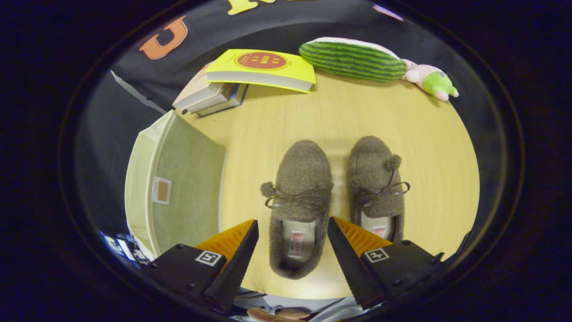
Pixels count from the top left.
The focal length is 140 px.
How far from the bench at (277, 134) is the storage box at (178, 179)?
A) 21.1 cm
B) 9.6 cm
A) 21.1 cm
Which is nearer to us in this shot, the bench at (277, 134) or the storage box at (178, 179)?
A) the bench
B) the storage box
B) the storage box
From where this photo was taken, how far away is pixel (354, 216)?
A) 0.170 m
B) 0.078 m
A) 0.170 m
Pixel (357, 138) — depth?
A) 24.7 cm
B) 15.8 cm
A) 24.7 cm
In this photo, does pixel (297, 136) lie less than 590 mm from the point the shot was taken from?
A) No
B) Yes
B) Yes
